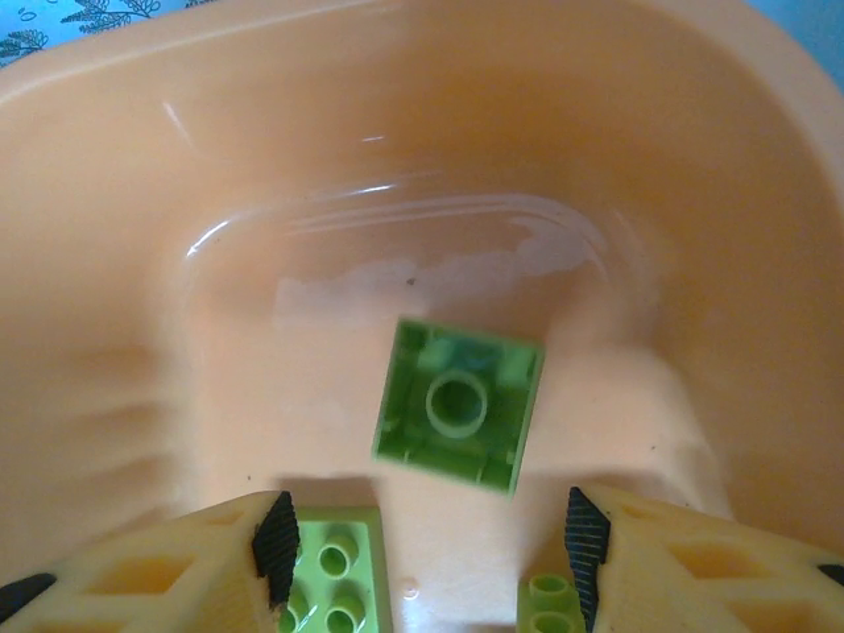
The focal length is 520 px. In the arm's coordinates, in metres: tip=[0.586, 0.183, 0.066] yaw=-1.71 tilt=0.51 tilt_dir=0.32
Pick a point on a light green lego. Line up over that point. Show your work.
Light green lego: at (549, 605)
Going straight down, the gripper lands at: (458, 472)
Gap right in the picture ≈ 0.020 m
Gap up in the picture ≈ -0.035 m
Picture right, in the arm's axes = (cos(yaw), sin(yaw)) = (cos(-1.71), sin(-1.71)) = (-0.139, -0.990)
Picture up, in the arm's axes = (-sin(yaw), cos(yaw)) = (0.990, -0.139)
Move = gap right × picture right + gap up × picture up = 0.020 × (-0.139, -0.990) + (-0.035) × (0.990, -0.139) = (-0.037, -0.015) m
Target = tip + move = (0.586, 0.183) + (-0.037, -0.015) = (0.549, 0.168) m
Length of the move = √((-0.037)² + (-0.015)²) = 0.040 m
Lined up already (within 0.02 m)? 0.040 ≥ 0.02, so no
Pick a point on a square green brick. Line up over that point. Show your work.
Square green brick: at (441, 398)
Going straight down, the gripper lands at: (458, 472)
Gap right in the picture ≈ -0.003 m
Gap up in the picture ≈ 0.017 m
Picture right, in the arm's axes = (cos(yaw), sin(yaw)) = (cos(-1.71), sin(-1.71)) = (-0.139, -0.990)
Picture up, in the arm's axes = (-sin(yaw), cos(yaw)) = (0.990, -0.139)
Move = gap right × picture right + gap up × picture up = -0.003 × (-0.139, -0.990) + 0.017 × (0.990, -0.139) = (0.017, 0.001) m
Target = tip + move = (0.586, 0.183) + (0.017, 0.001) = (0.603, 0.184) m
Length of the move = √(0.017² + 0.001²) = 0.017 m
Lined up already (within 0.02 m)? 0.017 < 0.02, so yes
